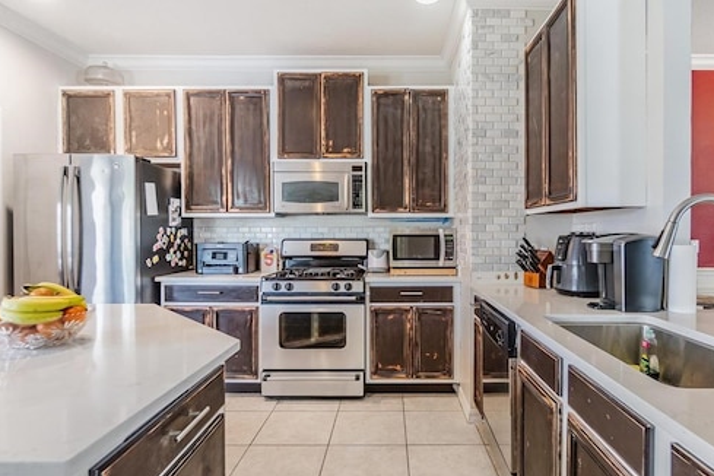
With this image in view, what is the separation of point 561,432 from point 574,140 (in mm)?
1326

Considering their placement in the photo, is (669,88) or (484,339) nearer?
(669,88)

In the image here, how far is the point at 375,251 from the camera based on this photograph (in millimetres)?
3711

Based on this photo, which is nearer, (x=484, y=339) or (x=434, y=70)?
(x=484, y=339)

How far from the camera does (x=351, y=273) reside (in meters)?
3.54

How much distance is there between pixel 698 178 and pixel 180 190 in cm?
452

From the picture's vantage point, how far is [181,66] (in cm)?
411

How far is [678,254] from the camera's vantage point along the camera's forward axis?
168 cm

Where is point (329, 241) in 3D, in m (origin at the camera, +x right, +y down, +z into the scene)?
(-0.24, 0.03, 3.87)

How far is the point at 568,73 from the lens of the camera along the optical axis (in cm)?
201

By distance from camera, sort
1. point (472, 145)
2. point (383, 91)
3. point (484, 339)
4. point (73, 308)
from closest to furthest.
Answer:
point (73, 308), point (484, 339), point (472, 145), point (383, 91)

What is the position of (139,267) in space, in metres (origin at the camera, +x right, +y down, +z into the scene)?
(-1.59, 0.22, 3.28)

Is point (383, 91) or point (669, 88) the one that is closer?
point (669, 88)

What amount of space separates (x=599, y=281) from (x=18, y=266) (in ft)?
12.5

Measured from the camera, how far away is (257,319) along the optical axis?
3445 mm

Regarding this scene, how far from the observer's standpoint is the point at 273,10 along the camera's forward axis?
10.4ft

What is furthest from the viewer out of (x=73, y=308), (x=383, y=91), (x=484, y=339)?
(x=383, y=91)

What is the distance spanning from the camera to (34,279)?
3226 mm

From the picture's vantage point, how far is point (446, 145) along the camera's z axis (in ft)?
11.6

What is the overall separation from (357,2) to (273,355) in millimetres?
2660

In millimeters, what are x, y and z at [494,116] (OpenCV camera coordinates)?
(961, -849, 2888)

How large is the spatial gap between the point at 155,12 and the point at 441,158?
7.90ft

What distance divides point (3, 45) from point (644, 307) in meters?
4.47
